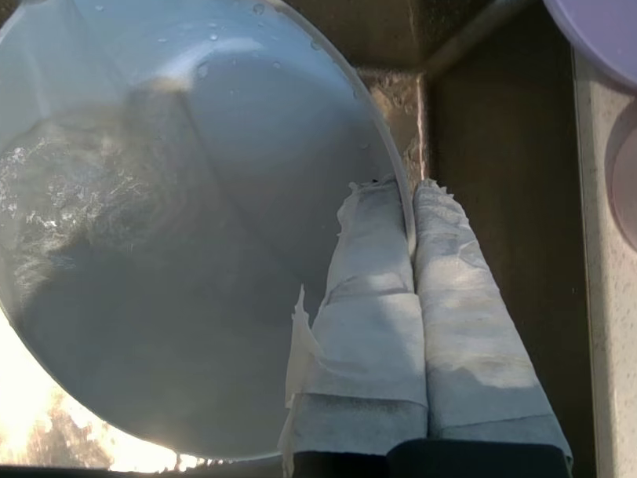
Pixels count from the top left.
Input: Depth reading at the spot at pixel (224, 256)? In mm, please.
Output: 184
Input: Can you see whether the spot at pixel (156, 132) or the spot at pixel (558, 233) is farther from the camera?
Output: spot at pixel (558, 233)
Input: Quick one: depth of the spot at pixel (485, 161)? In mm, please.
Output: 411
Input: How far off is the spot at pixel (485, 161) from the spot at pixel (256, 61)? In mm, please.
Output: 298
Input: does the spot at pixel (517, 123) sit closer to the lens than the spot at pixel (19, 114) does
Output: no
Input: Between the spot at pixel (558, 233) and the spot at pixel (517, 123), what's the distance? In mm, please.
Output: 94
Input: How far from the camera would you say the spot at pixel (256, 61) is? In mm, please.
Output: 160
